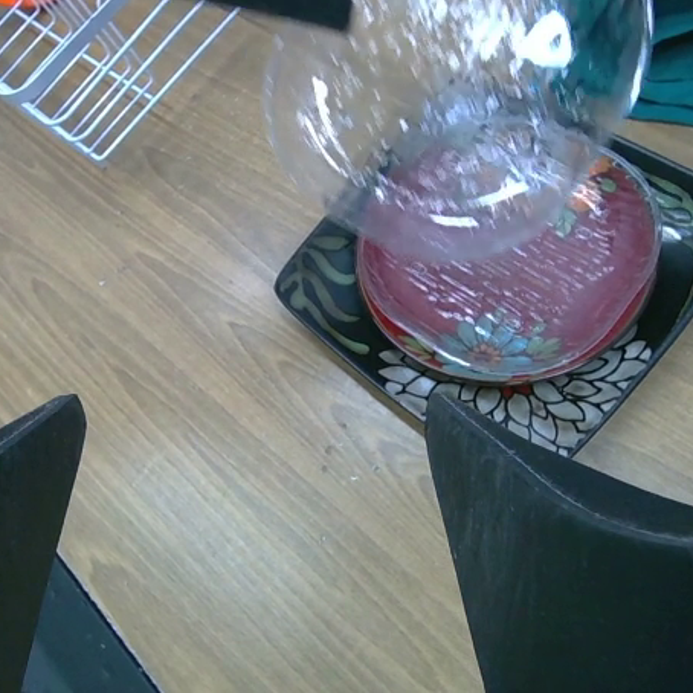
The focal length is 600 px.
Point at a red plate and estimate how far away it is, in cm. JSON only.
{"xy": [547, 287], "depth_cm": 31.3}
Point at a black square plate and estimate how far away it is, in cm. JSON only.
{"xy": [321, 284], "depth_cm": 36.4}
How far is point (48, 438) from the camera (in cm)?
12.8
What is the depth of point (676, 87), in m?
0.351
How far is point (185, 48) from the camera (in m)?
0.500
